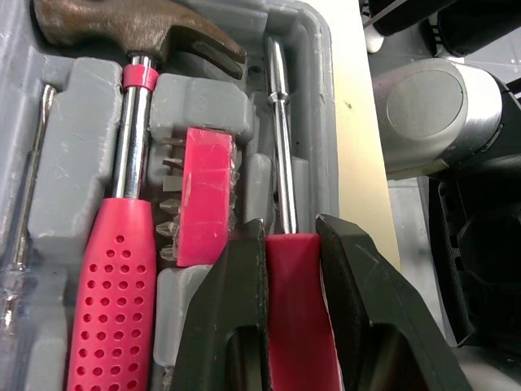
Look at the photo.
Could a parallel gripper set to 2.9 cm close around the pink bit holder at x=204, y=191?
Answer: yes
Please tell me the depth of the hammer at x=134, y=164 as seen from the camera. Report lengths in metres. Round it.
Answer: about 0.10 m
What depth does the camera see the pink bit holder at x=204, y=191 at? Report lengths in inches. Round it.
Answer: about 4 in
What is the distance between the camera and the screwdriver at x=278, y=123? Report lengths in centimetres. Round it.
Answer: about 12 cm
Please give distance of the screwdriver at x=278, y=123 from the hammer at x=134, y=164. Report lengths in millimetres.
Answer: about 52 mm
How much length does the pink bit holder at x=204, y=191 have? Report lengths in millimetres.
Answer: about 45 mm
